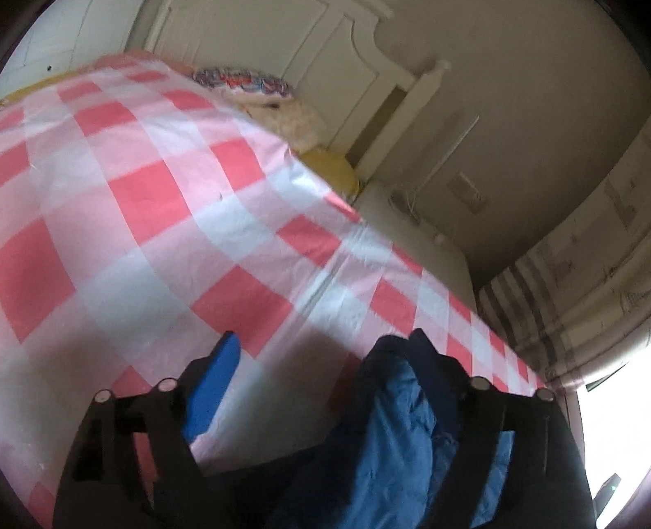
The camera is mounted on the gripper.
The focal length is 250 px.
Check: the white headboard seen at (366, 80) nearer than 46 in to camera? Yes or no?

Yes

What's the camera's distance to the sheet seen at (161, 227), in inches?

Approximately 6.3 in

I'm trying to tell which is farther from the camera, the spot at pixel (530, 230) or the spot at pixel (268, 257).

The spot at pixel (530, 230)

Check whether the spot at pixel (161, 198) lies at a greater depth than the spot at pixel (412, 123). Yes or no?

No

